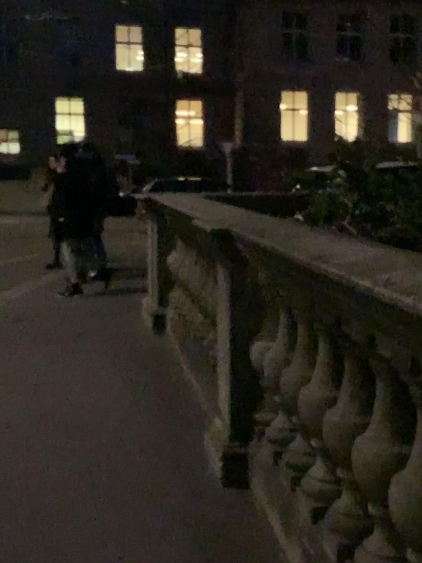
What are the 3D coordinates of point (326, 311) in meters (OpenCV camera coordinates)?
(0.33, 0.09, 2.36)

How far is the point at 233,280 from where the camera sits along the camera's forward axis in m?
3.51

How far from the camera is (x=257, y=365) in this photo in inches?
131

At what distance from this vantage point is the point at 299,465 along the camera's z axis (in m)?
2.74

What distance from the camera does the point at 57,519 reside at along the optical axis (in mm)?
3027

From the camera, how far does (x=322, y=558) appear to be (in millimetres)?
2360

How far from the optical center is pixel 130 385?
4.75m

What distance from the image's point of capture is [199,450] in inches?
145

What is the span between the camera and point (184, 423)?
160 inches

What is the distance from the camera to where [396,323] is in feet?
5.75
